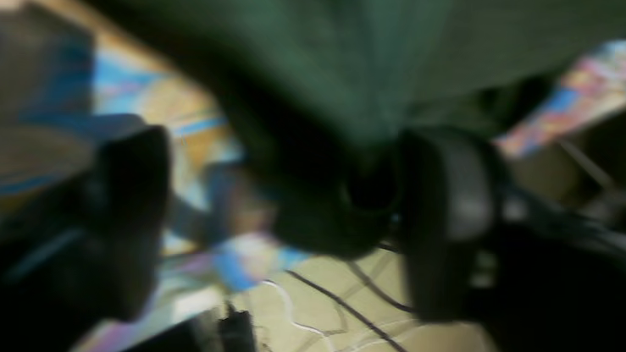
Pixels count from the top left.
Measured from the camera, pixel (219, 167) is 14.8 cm away.
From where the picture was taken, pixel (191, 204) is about 15.0 cm away.
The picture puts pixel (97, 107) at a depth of 12.6 cm.
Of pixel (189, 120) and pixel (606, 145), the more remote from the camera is pixel (606, 145).
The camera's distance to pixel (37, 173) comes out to 12.5 cm.
